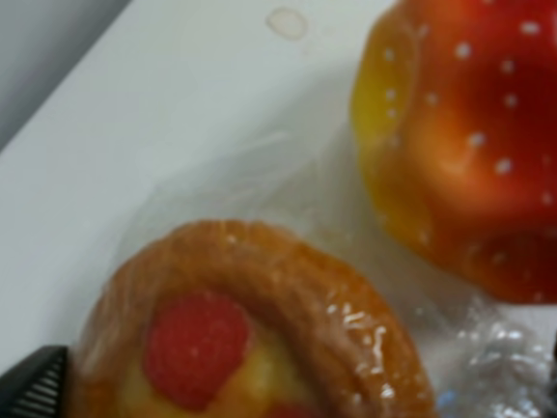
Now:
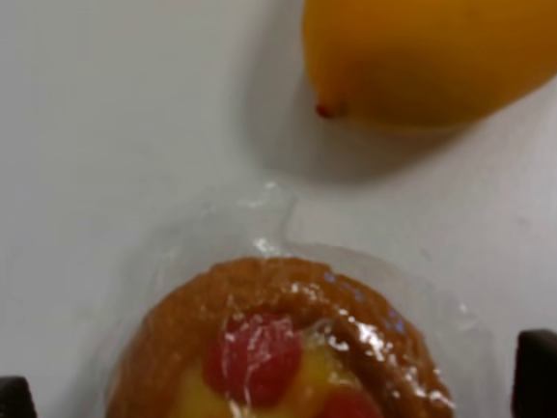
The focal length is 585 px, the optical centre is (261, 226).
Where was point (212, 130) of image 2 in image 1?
out of view
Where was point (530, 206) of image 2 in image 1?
out of view
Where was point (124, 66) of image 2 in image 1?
out of view
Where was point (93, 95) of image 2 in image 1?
out of view
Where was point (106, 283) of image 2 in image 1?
out of view
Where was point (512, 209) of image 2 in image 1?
out of view
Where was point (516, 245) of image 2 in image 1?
out of view
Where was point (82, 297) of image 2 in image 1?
out of view
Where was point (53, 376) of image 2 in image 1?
out of view
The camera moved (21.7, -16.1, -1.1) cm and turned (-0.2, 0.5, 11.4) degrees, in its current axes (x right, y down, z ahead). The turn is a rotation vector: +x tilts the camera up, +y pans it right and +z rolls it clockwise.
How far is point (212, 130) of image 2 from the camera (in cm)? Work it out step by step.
Same point in image 1: out of view, so can't triangulate
Depth by eye ≈ 17.1 cm
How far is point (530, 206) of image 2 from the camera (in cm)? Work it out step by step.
Same point in image 1: out of view, so can't triangulate
Depth by eye ≈ 15.8 cm
